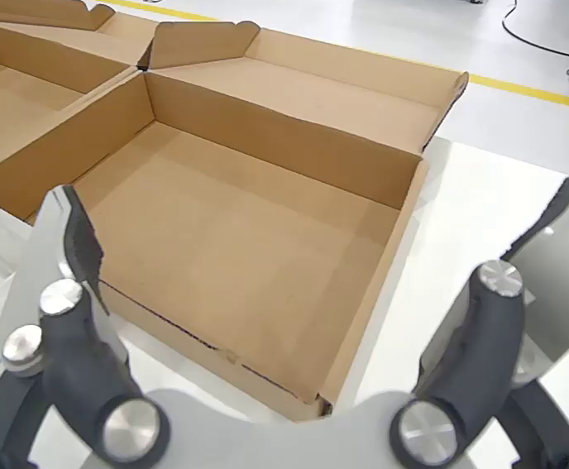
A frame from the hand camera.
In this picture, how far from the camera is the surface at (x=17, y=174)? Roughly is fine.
Approx. 35 cm
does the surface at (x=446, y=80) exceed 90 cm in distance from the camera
No
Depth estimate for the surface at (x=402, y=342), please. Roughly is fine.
Approx. 31 cm
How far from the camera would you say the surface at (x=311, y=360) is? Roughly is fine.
Approx. 30 cm
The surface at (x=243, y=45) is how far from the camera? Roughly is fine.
Approx. 57 cm
